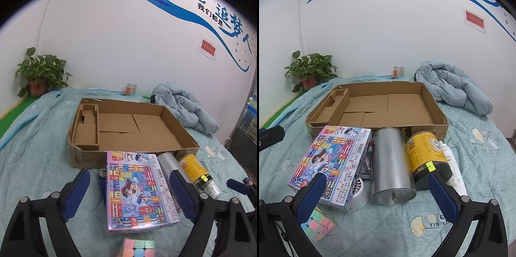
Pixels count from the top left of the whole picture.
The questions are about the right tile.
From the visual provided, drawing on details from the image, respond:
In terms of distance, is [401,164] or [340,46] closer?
[401,164]

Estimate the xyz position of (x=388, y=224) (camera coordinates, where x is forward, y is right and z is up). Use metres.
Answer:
(0.177, 0.006, -0.180)

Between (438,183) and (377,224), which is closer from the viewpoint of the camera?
(438,183)

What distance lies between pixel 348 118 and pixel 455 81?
53.3 centimetres

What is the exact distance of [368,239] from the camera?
0.498 ft

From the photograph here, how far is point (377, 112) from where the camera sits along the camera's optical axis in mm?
477

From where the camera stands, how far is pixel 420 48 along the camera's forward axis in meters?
0.817

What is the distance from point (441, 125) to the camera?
0.308m

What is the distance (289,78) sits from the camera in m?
0.708

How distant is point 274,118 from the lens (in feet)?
1.798

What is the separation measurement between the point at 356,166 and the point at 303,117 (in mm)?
458

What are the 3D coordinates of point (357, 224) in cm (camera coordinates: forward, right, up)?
(17.4, -5.3, -18.4)

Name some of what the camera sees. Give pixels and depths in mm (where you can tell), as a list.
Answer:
- yellow-labelled jar (425,155): 224 mm
- pastel cube (318,225)
- empty cardboard tray (435,106): 399 mm
- white tube (453,164): 247 mm
- colourful game box (334,158): 207 mm
- light blue jacket (455,88): 512 mm

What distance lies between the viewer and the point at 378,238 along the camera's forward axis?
154 millimetres

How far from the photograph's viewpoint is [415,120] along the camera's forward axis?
1.396ft

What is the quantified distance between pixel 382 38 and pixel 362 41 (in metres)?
0.160

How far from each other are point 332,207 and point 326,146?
13.5 cm

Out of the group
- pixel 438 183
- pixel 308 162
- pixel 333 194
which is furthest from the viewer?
pixel 308 162
